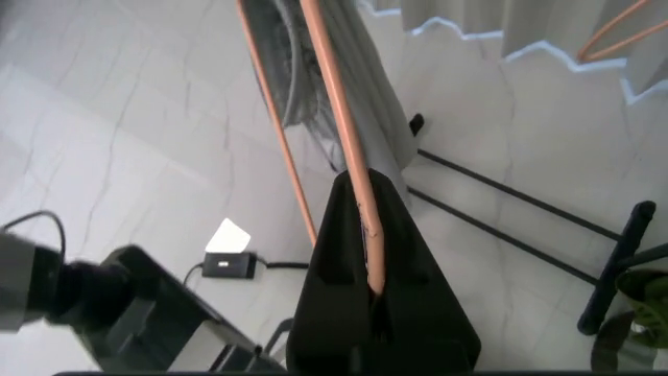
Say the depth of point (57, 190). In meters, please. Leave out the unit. 1.74
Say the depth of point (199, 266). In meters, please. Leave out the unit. 1.35
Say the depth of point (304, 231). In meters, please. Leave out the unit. 1.27
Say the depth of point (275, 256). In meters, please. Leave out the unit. 1.27
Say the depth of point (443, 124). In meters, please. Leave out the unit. 1.22
